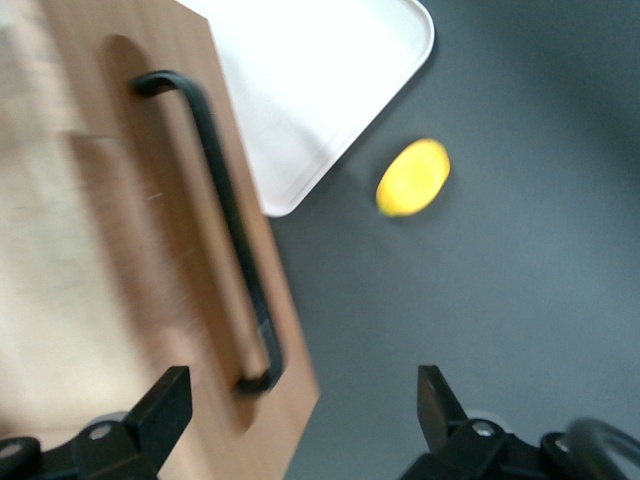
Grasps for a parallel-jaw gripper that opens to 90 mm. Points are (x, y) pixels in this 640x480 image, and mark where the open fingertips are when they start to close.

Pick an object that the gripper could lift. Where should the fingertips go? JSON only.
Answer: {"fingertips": [[384, 159], [442, 202]]}

